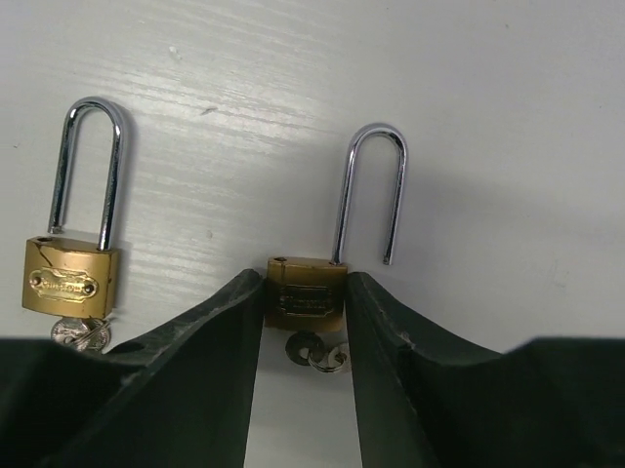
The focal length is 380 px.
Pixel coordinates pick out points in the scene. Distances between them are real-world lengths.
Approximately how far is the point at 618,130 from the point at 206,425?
0.18 metres

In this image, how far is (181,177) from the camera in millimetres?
146

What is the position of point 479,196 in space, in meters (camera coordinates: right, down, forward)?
(0.068, -0.014, 0.153)

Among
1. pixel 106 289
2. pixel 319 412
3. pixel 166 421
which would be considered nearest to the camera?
pixel 166 421

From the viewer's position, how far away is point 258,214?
0.15m

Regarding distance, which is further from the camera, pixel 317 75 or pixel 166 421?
pixel 317 75

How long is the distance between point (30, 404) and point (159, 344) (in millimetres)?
47

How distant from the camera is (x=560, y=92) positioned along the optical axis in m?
0.15

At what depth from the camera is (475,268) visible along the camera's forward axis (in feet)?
0.52

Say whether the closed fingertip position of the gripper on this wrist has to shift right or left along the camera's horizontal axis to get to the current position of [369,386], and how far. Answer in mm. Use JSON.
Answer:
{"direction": "right", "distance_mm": 17}

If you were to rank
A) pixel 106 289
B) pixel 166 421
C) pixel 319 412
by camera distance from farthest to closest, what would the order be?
pixel 319 412 → pixel 106 289 → pixel 166 421

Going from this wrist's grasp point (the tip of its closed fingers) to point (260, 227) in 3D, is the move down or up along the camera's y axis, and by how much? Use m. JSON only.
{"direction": "up", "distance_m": 0.020}

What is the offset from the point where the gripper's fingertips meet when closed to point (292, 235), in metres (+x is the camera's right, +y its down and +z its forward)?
(-0.004, -0.017, 0.002)

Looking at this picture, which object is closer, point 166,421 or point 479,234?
point 166,421

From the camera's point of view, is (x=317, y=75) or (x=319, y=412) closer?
(x=317, y=75)

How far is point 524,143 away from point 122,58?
15.7 cm

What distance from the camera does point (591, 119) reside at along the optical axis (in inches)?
5.93

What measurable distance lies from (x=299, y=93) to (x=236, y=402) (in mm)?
107

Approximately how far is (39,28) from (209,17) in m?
0.06

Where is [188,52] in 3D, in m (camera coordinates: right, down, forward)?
(-0.044, -0.066, 0.139)

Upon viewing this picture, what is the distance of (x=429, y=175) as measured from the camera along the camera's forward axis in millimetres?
151

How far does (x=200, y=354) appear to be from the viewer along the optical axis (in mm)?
70

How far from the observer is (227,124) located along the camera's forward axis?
0.472 ft

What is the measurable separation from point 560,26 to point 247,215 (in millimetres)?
140

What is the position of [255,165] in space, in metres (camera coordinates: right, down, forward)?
(-0.021, -0.025, 0.147)

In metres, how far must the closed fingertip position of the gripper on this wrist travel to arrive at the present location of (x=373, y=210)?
0.04

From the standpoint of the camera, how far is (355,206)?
0.15m
